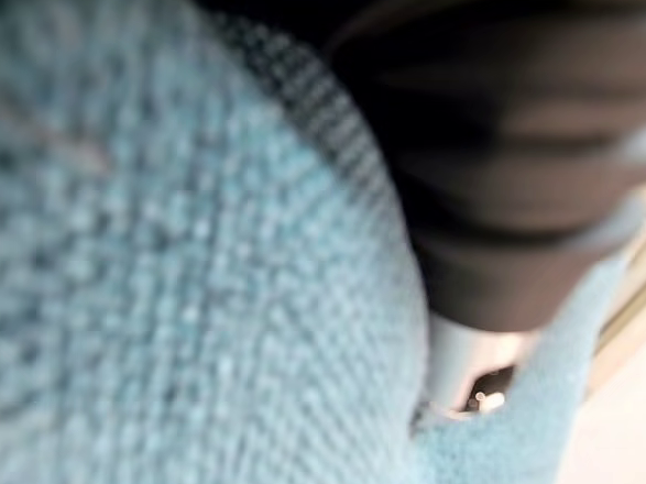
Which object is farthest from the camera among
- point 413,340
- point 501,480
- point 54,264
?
point 501,480

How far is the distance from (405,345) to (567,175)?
1.48 inches

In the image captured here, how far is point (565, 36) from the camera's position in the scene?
42 mm

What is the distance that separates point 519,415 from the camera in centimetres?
8.5

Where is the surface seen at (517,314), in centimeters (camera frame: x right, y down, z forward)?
(3.9, 1.5, 6.9)

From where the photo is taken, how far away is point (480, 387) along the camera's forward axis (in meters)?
0.08

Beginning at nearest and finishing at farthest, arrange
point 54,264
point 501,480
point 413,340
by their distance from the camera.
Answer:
1. point 54,264
2. point 413,340
3. point 501,480

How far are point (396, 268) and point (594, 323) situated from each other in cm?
8.4

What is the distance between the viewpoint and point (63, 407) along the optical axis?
0.04 metres

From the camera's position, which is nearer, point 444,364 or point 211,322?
point 211,322

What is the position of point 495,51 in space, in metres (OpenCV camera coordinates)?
(0.022, -0.024, 0.045)

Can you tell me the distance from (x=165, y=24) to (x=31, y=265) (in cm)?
3.2

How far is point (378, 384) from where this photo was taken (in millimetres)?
60

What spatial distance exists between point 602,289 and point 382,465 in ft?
0.25

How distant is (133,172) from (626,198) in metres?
0.07

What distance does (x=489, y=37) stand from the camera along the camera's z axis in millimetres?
45

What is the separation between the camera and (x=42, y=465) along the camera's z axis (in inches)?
1.95

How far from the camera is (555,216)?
53mm

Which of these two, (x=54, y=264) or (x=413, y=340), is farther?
(x=413, y=340)

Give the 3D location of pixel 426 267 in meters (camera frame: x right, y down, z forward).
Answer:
(0.020, 0.005, 0.067)

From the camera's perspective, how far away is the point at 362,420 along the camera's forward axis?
0.190 ft

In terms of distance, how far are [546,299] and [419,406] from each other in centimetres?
3.8

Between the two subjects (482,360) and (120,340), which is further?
(482,360)
